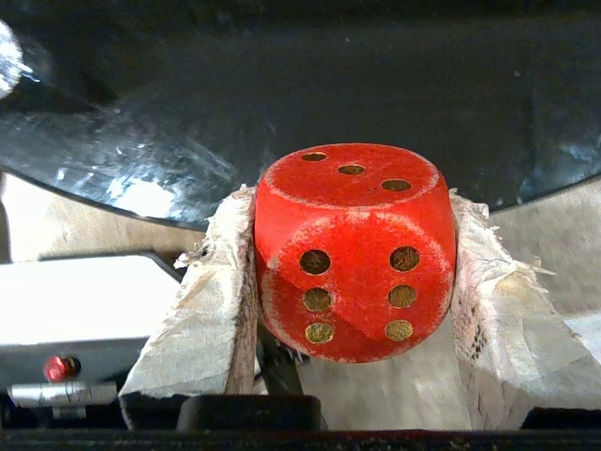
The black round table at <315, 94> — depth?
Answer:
Roughly 26.6 centimeters from the viewpoint.
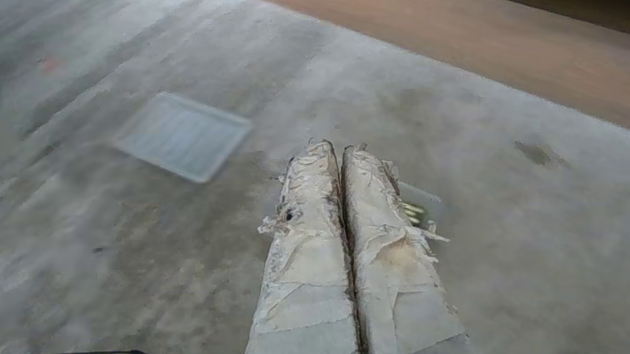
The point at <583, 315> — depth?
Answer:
Roughly 72.4 centimeters from the viewpoint.
